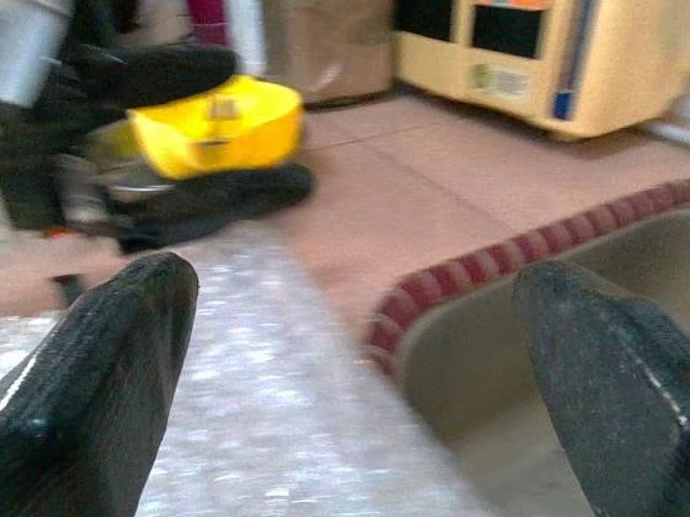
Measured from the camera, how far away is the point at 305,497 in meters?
0.118

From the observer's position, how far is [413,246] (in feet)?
0.922

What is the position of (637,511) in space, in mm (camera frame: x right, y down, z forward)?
(38, 33, 67)

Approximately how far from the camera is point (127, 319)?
2.68 inches

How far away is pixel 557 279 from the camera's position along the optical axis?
0.286 ft

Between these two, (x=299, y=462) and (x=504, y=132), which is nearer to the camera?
(x=299, y=462)

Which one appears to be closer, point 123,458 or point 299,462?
point 123,458

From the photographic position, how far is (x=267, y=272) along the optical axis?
19.5cm

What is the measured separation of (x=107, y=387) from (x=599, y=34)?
35.7 centimetres

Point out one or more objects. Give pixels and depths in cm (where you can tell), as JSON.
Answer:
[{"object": "yellow bowl", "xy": [208, 134]}, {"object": "wrap", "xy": [267, 439], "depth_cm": 13.3}]

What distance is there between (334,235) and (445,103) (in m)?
0.257

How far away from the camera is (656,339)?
0.217 feet

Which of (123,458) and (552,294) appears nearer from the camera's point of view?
(123,458)

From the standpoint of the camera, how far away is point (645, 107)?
1.203 feet

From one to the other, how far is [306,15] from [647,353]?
17.09 inches

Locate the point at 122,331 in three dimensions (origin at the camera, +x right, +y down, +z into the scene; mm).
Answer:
(-30, 10, 66)

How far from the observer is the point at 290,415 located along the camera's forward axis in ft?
0.453

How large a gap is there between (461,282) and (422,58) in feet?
0.911
